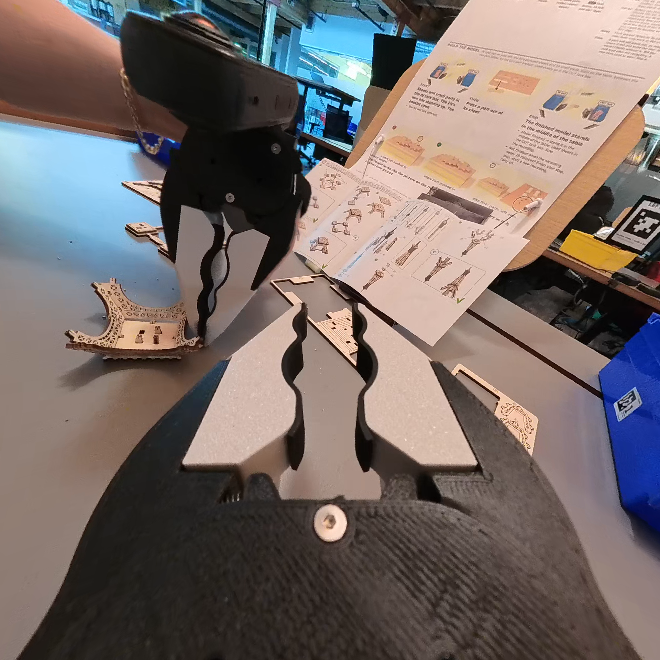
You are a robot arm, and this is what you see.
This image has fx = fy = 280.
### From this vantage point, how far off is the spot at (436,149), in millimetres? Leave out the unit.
415

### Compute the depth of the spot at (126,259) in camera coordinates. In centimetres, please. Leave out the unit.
28.6

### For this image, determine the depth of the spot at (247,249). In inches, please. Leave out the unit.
7.7

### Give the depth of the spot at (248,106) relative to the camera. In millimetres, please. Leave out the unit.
112

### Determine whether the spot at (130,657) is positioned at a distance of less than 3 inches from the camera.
Yep

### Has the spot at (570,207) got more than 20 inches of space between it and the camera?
Nope

